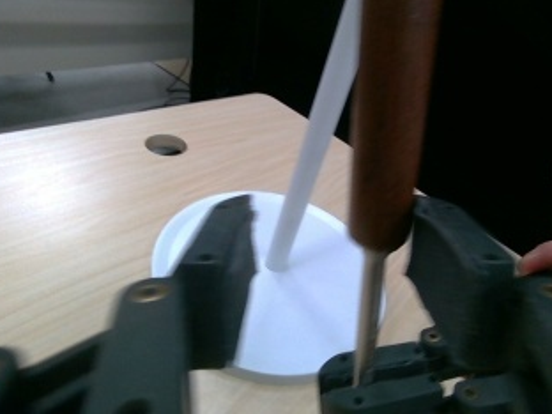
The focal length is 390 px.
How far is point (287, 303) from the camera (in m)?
0.314
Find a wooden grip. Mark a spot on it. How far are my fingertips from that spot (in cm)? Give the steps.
Where the fingertips would meet: at (328, 227), depth ≈ 11.4 cm
Wooden grip: at (400, 11), depth ≈ 7.3 cm
Forward = object depth - fingertip depth = 7.3 - 11.4 = -4.1 cm
Right of the fingertips ≈ 1.1 cm
Down from the fingertips ≈ -4.4 cm
Total distance = sqrt(forward^2 + right^2 + down^2) = sqrt((-4.1)^2 + 1.1^2 + (-4.4)^2) = 6.1 cm
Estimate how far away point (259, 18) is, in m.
1.155
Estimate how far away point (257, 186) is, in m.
0.448
